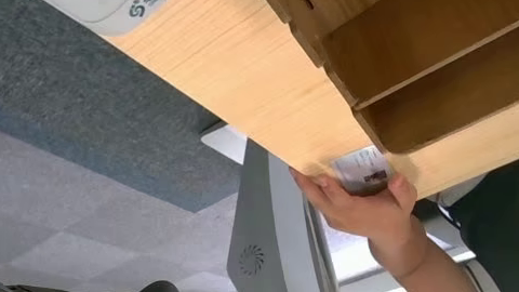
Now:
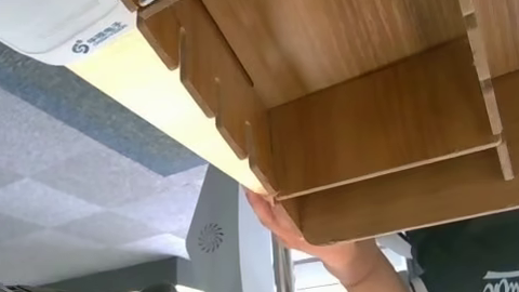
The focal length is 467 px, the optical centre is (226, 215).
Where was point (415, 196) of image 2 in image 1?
[500, 77]
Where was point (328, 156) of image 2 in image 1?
[403, 52]
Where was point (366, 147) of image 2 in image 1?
[442, 33]
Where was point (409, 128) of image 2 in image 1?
[485, 2]
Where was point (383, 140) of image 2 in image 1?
[459, 20]
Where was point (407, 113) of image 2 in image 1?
out of view
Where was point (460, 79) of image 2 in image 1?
out of view
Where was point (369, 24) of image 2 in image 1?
out of view
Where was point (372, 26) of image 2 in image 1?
out of view
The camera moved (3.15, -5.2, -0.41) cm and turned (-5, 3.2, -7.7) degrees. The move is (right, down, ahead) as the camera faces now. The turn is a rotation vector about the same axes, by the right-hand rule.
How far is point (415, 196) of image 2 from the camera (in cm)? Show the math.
Match in image 1: (500, 77)
Lens distortion: small
Corrected for the turn = (500, 77) rotated by (5, -3.2, 7.7) degrees = (491, 73)
Disparity in y = 73 - 196 = -123 px
Pixels from centre = 73 - 215 = -142 px
Depth = (focal length × move down - pixels from centre × move ahead) / disparity = (467 × (-5.2) - (-142) × (-0.41)) / (-123) = (-2428.4 - 58.22) / (-123) = -2486.62 / (-123) = 20.2 cm
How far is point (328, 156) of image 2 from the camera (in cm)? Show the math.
Match in image 1: (403, 52)
Lens distortion: small
Corrected for the turn = (403, 52) rotated by (5, -3.2, 7.7) degrees = (402, 33)
Disparity in y = 33 - 156 = -123 px
Pixels from centre = 33 - 215 = -182 px
Depth = (focal length × move down - pixels from centre × move ahead) / disparity = (467 × (-5.2) - (-182) × (-0.41)) / (-123) = (-2428.4 - 74.62) / (-123) = -2503.02 / (-123) = 20.3 cm
